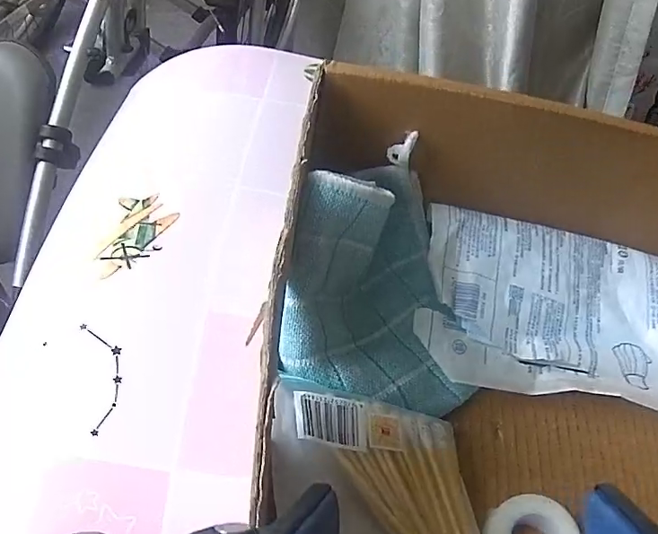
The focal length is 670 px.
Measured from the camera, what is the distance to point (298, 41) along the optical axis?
1239 millimetres

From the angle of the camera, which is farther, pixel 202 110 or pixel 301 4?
pixel 301 4

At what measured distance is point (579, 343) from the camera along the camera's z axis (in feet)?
1.182

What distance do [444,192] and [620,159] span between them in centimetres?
10.7

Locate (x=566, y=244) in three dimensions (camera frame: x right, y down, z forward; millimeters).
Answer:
(146, -16, 398)

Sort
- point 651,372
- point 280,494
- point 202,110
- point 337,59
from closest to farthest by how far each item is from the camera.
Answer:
point 280,494 → point 651,372 → point 202,110 → point 337,59

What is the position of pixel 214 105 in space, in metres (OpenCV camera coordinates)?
(-0.089, -0.122, 0.493)

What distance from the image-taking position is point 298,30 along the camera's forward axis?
122.7 centimetres

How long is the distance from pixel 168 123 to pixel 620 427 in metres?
0.372

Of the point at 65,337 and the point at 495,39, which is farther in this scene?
the point at 495,39

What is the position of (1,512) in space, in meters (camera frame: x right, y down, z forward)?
(-0.171, 0.116, 0.294)

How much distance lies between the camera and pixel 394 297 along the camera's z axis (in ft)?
1.166

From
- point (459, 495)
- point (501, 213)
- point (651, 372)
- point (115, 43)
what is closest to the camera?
point (459, 495)

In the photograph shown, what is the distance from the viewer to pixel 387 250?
0.363 metres

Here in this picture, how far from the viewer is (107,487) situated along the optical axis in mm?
306

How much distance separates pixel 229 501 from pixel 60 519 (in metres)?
0.087

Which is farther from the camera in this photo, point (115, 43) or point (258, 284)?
point (115, 43)

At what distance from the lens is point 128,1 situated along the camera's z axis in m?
0.711

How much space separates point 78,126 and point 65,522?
50.2 centimetres

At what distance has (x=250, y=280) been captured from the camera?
1.283 feet

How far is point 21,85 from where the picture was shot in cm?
61.7

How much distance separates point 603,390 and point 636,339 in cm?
5.3

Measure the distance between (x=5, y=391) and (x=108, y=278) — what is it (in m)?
0.090
